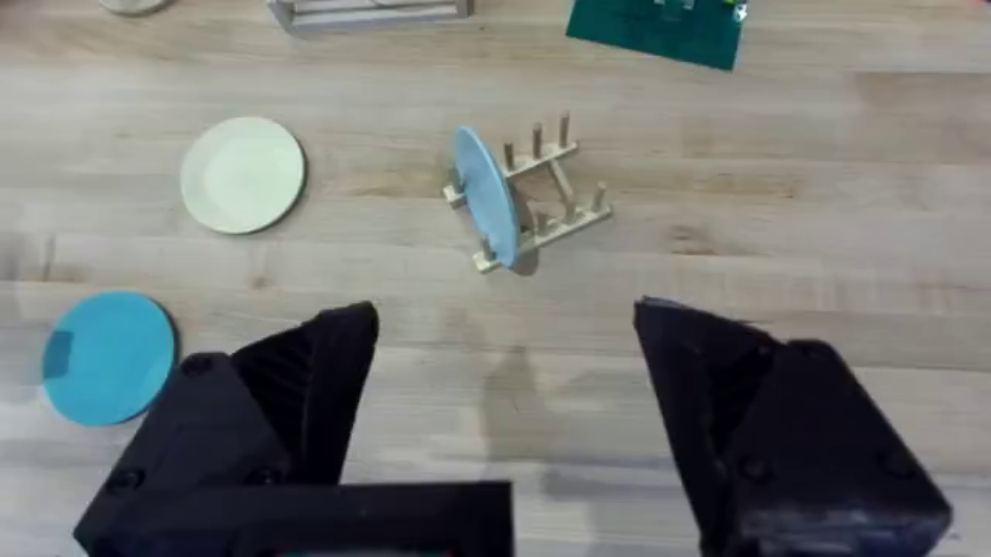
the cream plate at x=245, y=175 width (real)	120mm
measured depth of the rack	511mm
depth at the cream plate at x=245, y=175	525mm
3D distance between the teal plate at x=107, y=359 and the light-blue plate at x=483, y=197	356mm
